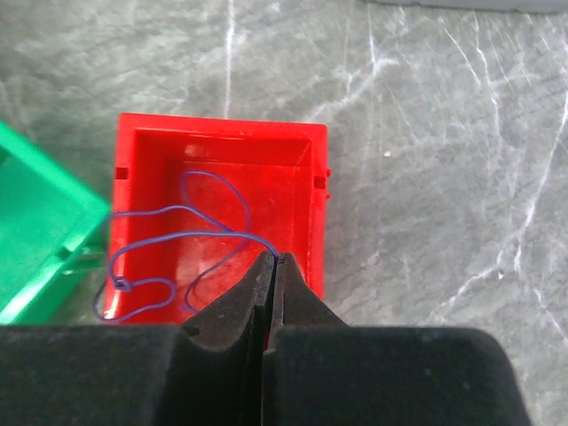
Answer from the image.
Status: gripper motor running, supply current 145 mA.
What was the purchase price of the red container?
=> The price of the red container cannot be determined from the photo.
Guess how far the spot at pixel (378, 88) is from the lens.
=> 0.313 m.
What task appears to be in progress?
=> The gripper appears to be picking up a cord from, or placing it into, a container.
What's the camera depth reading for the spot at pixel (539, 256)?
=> 0.313 m.
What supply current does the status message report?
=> 145 mA.
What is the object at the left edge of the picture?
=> A green plastic bin.
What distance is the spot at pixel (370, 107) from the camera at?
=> 0.311 m.
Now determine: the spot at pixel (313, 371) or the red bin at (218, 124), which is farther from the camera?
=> The red bin at (218, 124).
